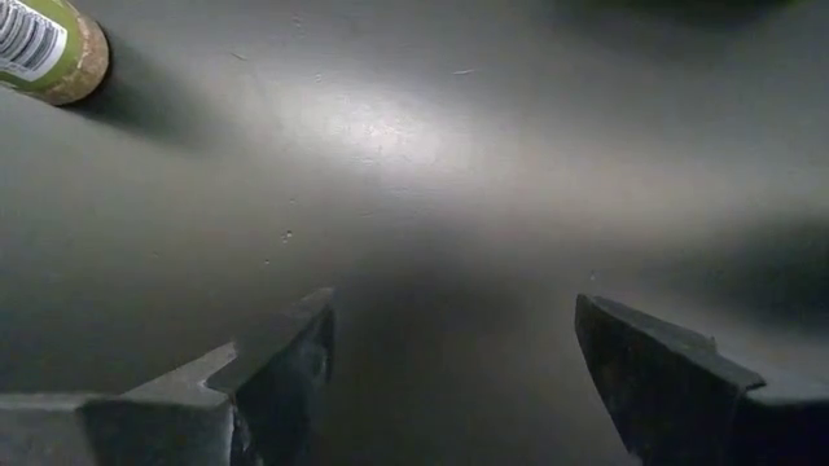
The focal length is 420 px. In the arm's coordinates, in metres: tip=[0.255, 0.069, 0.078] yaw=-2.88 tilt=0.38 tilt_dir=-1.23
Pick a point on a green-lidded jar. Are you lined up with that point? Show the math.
Green-lidded jar: at (53, 40)
Spot straight below the gripper: (448, 278)
Offset right in the picture ≈ -0.164 m
Offset up in the picture ≈ 0.099 m
Picture right, in the arm's axes = (cos(yaw), sin(yaw)) = (cos(-2.88), sin(-2.88)) = (-0.966, -0.259)
Picture up, in the arm's axes = (-sin(yaw), cos(yaw)) = (0.259, -0.966)
Move = offset right × picture right + offset up × picture up = -0.164 × (-0.966, -0.259) + 0.099 × (0.259, -0.966) = (0.184, -0.053) m
Target = tip + move = (0.255, 0.069) + (0.184, -0.053) = (0.439, 0.016) m
Distance to move = √(0.184² + (-0.053)²) = 0.191 m
Lined up (within 0.02 m)? 0.191 ≥ 0.02, so no
